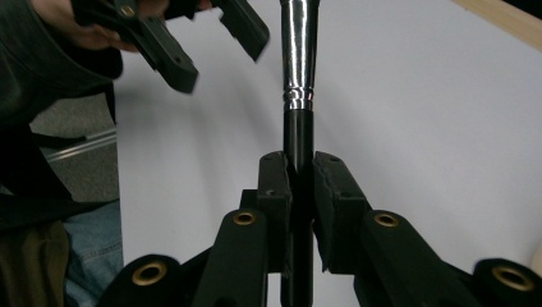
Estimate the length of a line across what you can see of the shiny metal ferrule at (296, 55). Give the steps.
True size: about 1.1 cm
Edge pixels: (283, 55), (315, 55)
Apparent size = 315 - 283 = 32 px
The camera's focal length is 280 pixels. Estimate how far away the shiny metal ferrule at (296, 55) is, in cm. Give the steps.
Depth = focal length * true size / apparent size = 280 * 1.1 / 32 = 9.6 cm
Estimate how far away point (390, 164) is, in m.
0.261
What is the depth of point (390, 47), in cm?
36.3
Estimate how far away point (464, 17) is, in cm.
38.6
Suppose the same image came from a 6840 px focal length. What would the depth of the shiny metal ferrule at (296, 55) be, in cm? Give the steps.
Depth = focal length * true size / apparent size = 6840 * 1.1 / 32 = 235.1 cm
